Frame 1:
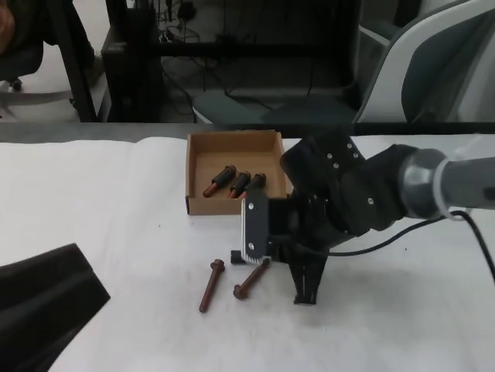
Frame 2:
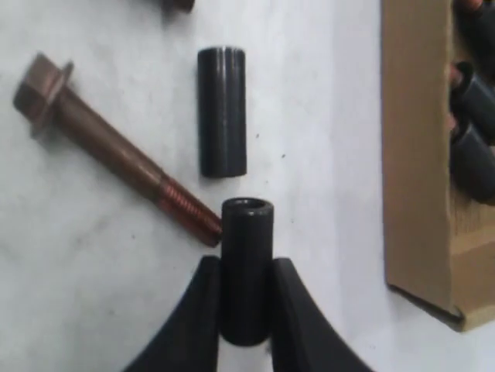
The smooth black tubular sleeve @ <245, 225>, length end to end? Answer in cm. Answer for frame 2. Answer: around 4.2 cm
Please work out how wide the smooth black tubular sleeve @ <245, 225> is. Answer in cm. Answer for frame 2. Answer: around 1.5 cm
